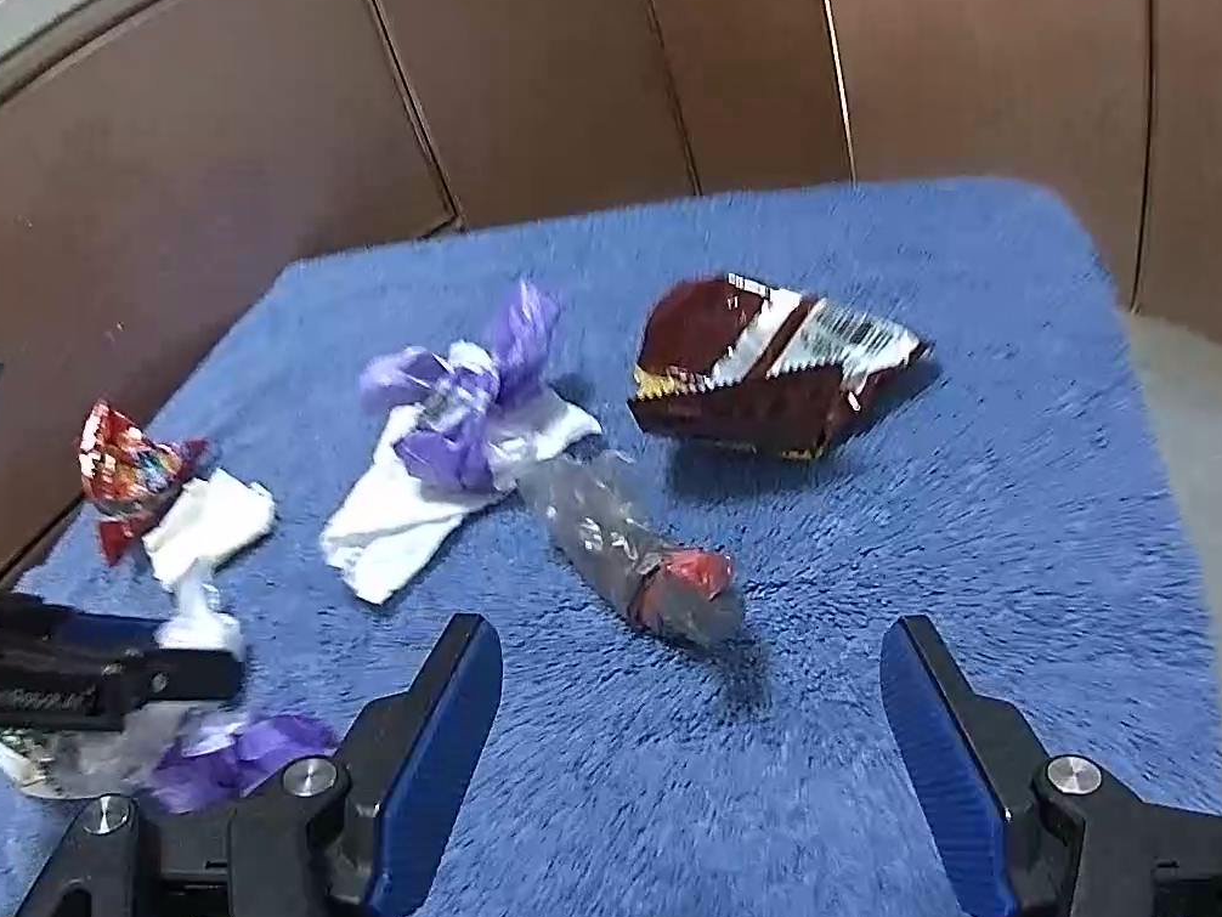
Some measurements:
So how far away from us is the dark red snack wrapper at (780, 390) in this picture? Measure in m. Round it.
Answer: 0.24 meters
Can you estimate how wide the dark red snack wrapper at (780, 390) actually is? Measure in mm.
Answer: 87 millimeters
